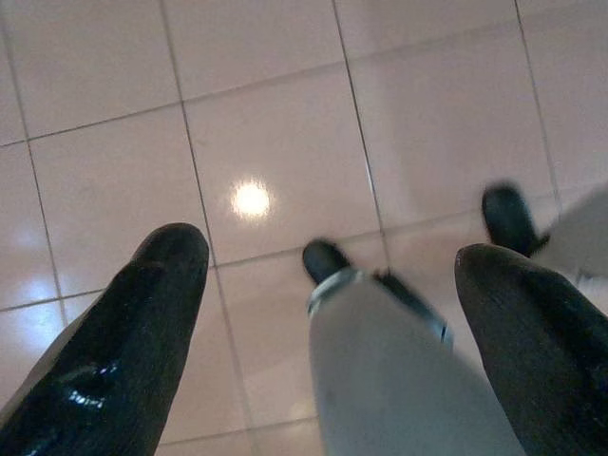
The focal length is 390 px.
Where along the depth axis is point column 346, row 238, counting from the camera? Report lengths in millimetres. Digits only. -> 637
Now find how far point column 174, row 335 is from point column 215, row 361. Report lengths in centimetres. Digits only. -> 63.8
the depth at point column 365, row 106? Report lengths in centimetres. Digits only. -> 62.8
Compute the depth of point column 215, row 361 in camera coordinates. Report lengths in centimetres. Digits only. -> 66.3
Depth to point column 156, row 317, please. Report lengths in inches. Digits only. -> 2.7
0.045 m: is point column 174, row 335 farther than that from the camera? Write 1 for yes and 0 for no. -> 1
